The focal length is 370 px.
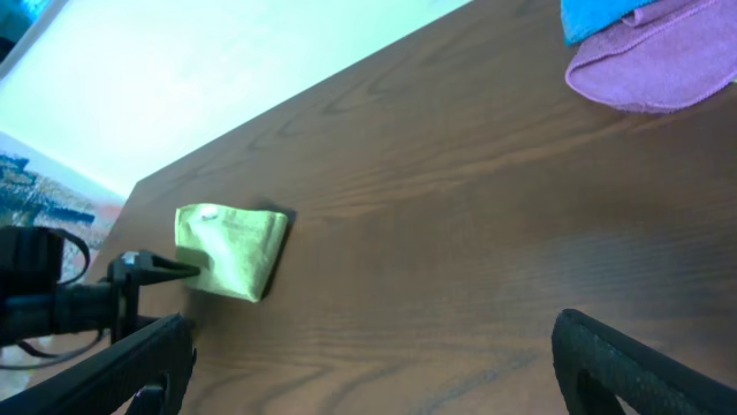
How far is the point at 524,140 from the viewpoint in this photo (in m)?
0.387

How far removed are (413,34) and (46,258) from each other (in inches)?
23.73

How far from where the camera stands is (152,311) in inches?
24.84

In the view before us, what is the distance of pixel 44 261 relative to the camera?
0.427 m

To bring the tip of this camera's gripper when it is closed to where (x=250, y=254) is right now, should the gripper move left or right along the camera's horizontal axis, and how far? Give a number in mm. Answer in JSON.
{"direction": "left", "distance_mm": 149}

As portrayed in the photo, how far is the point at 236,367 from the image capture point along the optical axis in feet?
1.473

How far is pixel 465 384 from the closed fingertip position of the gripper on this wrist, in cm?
24.2

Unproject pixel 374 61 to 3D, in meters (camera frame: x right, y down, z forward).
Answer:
(0.017, -0.250, 0.647)

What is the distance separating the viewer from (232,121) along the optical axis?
2.834 feet

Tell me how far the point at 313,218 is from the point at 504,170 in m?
0.258

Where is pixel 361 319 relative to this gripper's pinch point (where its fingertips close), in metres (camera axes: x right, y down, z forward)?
(-0.004, 0.083, 0.290)

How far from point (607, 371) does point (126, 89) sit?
1015 millimetres

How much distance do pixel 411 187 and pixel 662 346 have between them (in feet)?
0.885

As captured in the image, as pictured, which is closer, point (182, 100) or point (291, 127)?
point (291, 127)

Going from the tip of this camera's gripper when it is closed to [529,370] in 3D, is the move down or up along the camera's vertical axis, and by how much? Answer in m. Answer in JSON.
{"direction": "down", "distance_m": 0.088}

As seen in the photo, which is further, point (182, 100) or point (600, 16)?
point (182, 100)

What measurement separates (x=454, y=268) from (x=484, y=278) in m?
0.032

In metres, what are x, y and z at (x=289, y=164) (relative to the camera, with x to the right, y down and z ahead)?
(-0.127, -0.070, 0.629)

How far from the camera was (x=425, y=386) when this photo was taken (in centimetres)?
31.3

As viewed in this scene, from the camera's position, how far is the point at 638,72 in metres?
0.340

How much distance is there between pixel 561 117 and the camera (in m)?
0.376

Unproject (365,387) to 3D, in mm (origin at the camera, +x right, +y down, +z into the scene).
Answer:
(0, 167, 343)

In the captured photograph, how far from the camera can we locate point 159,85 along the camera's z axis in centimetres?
81.8

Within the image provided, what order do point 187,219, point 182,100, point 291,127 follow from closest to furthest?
point 187,219, point 291,127, point 182,100

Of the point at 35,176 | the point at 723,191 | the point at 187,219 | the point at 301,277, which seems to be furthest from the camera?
the point at 35,176

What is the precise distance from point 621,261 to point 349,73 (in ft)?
1.759

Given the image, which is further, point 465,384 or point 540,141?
point 540,141
